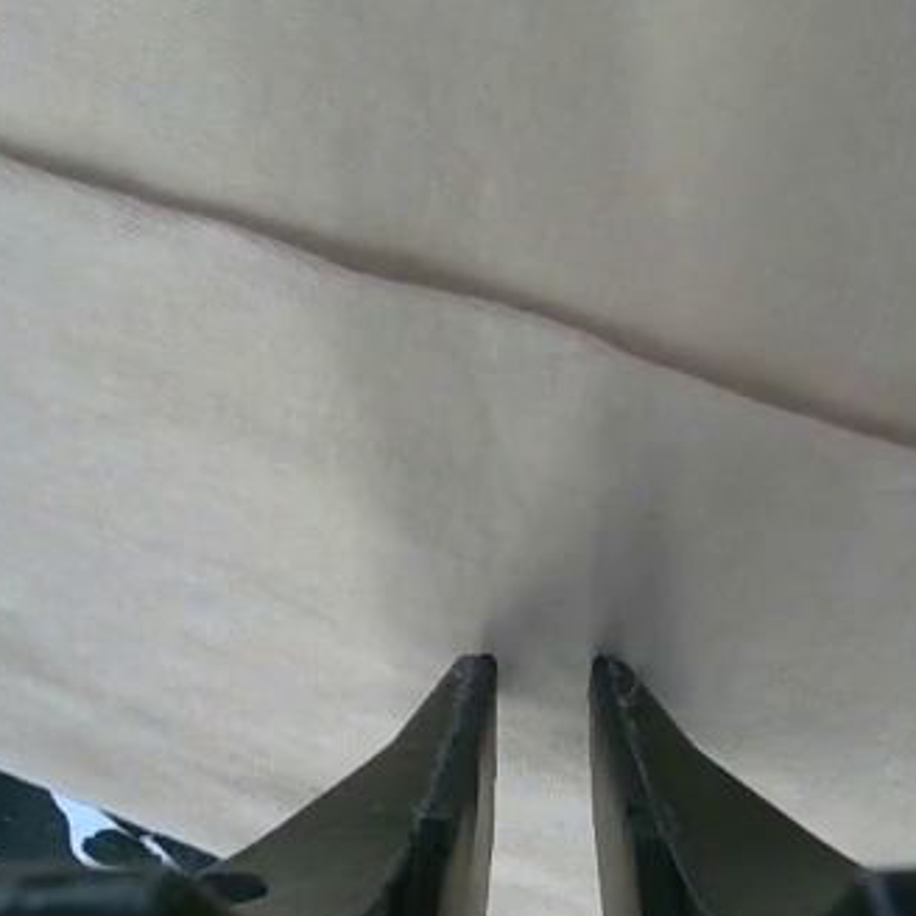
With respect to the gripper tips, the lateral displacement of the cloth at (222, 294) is 0.039 m to the left.
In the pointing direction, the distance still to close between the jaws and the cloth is 0.029 m.
